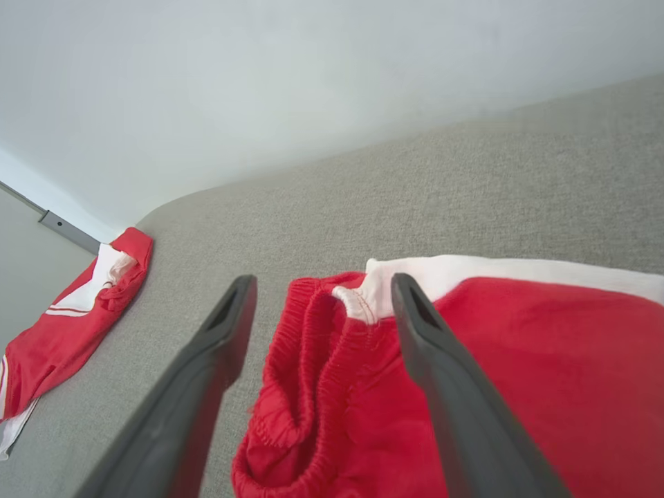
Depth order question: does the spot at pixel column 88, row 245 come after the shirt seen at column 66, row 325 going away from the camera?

yes

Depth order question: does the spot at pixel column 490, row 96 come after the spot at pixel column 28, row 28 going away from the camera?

no

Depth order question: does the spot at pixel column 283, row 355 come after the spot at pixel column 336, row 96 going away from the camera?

no

